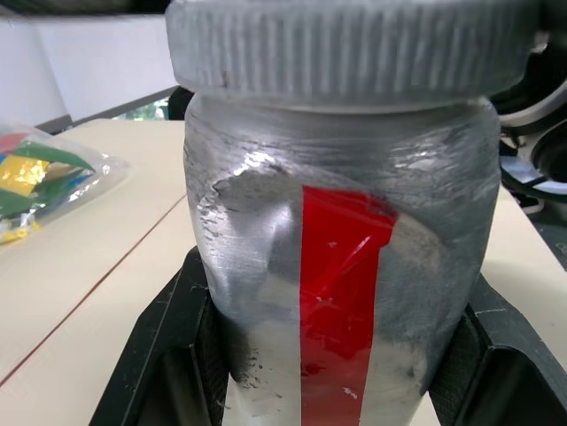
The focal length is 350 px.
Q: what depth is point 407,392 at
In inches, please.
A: 2.6in
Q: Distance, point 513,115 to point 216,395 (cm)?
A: 20.4cm
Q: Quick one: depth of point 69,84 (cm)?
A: 75.9cm
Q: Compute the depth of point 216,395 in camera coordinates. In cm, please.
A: 6.8cm
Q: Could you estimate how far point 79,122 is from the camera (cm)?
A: 77.4cm
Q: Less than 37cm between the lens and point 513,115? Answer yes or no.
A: Yes
